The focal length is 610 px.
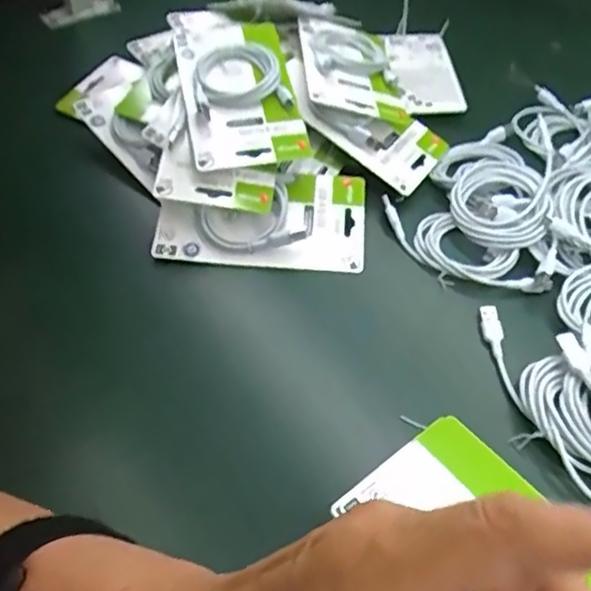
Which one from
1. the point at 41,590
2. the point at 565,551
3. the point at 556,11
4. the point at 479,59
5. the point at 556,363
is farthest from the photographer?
the point at 556,11

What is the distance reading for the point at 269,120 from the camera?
528 mm

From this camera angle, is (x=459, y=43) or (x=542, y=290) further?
(x=459, y=43)

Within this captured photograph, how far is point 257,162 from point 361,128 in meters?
0.103

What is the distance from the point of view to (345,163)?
58.1 centimetres

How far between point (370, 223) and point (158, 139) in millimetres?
209

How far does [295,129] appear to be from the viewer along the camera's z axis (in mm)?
517

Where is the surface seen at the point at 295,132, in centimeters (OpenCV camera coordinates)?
(0.0, -13.8, 51.2)

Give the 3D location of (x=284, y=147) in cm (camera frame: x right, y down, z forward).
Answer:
(-0.9, -12.5, 51.0)

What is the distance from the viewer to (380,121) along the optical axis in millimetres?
571

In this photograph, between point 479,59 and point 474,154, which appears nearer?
point 474,154

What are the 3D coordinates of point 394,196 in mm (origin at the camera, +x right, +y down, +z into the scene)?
(91, -91, 557)

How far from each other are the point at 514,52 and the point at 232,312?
0.483m

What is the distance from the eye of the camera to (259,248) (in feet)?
1.669

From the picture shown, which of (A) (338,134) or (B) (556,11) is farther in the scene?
(B) (556,11)

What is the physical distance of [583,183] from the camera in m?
0.525

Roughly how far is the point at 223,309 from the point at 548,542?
0.415 m

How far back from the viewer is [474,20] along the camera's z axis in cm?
78.3

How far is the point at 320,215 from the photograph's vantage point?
1.740ft

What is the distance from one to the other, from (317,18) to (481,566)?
0.595 m

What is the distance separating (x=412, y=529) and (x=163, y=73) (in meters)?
0.547

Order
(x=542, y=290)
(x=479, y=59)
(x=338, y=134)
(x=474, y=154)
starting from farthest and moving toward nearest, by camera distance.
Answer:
(x=479, y=59), (x=474, y=154), (x=338, y=134), (x=542, y=290)

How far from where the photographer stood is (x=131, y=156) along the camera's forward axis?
559 millimetres
